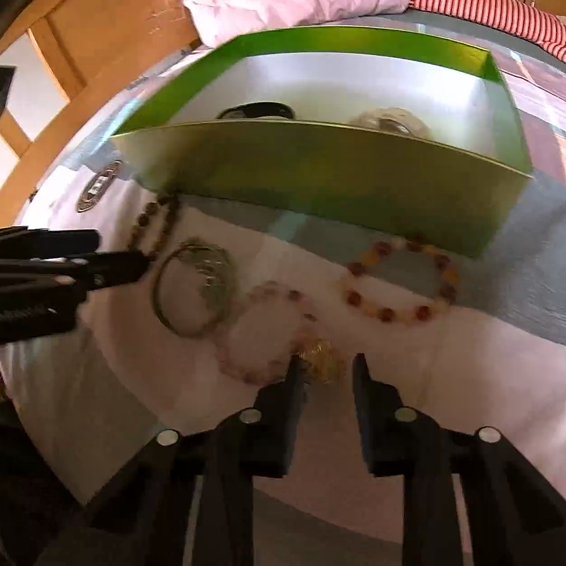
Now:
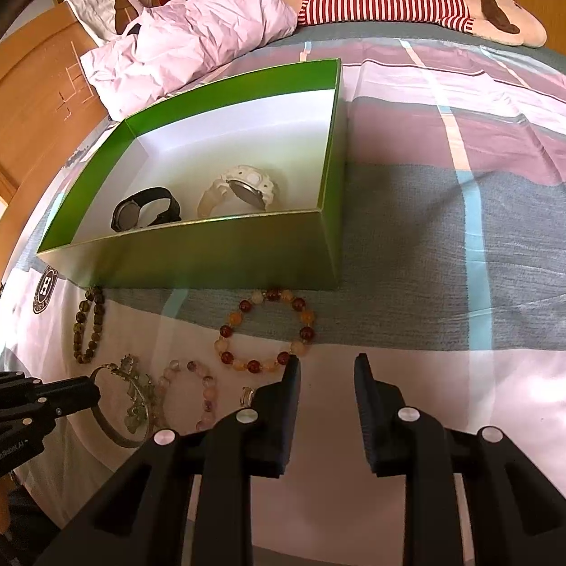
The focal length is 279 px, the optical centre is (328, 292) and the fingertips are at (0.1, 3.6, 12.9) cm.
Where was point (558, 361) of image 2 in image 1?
out of view
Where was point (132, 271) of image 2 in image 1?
[230, 180]
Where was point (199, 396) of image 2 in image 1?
[289, 332]
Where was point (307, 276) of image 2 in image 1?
[451, 237]
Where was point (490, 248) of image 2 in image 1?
out of view
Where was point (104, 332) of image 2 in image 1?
[172, 242]
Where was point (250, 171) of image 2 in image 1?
[411, 116]
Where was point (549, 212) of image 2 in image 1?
out of view
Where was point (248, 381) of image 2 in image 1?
[367, 330]
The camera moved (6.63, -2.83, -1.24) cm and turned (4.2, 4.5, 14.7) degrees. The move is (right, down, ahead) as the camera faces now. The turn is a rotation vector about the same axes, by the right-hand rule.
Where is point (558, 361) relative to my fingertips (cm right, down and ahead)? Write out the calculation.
In image 1: out of view, so can't triangulate
Depth by eye: about 12.8 cm
Right of the camera: about 14.6 cm
Down from the camera: about 4.4 cm
Offset = (right, down, depth) - fingertips = (14.6, 4.4, 12.8) - (0.1, 3.6, 12.9) = (14.5, 0.8, -0.1) cm
Between the fingers? no
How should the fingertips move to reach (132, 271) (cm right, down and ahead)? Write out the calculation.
In image 1: (230, 180)
Lens distortion: too large to triangulate
Depth by eye: about 16.6 cm
Right of the camera: about -14.3 cm
Down from the camera: about -1.5 cm
Offset = (right, down, depth) - fingertips = (-14.3, -1.5, 16.6) - (0.1, 3.6, 12.9) = (-14.4, -5.1, 3.7) cm
Between the fingers? no
